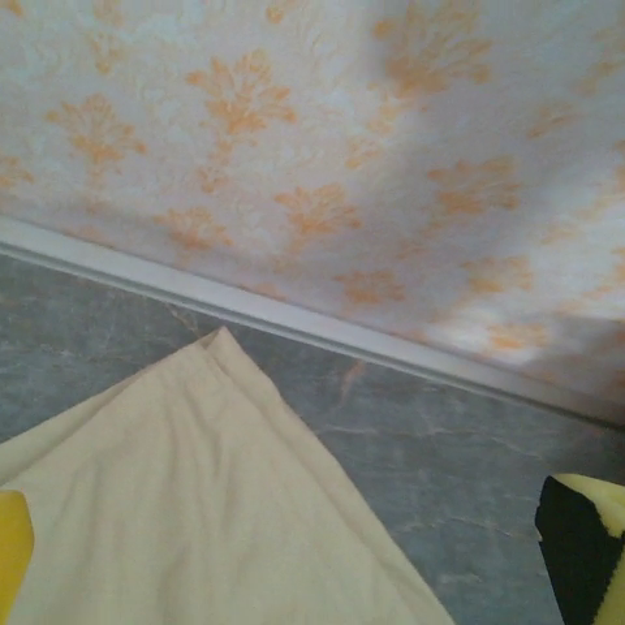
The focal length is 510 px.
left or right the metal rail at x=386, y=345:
right
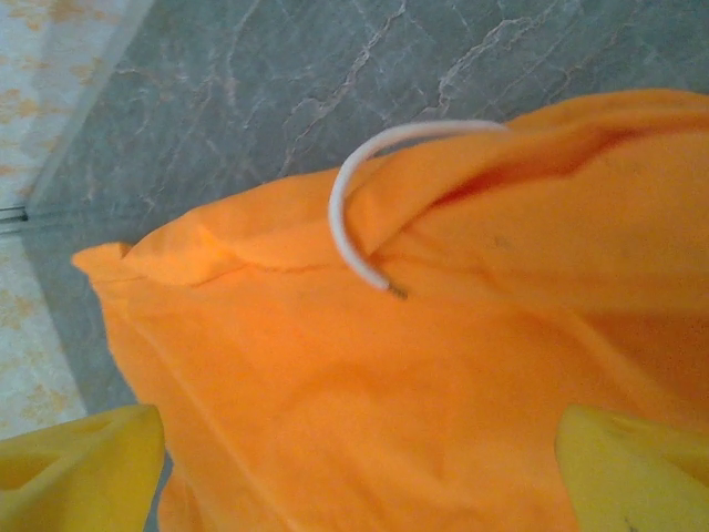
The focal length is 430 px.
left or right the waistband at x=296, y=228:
left
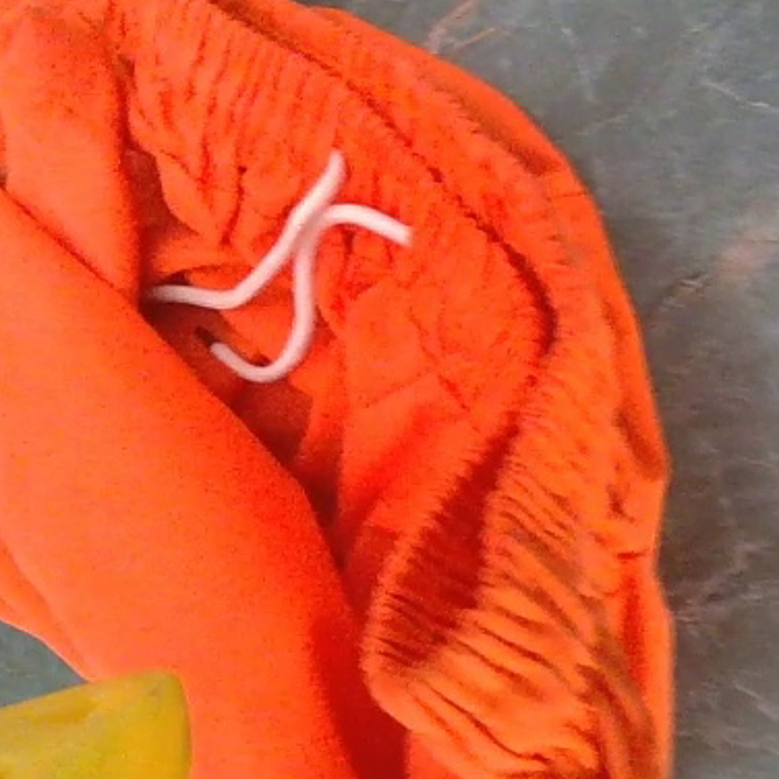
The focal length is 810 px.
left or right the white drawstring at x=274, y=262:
left
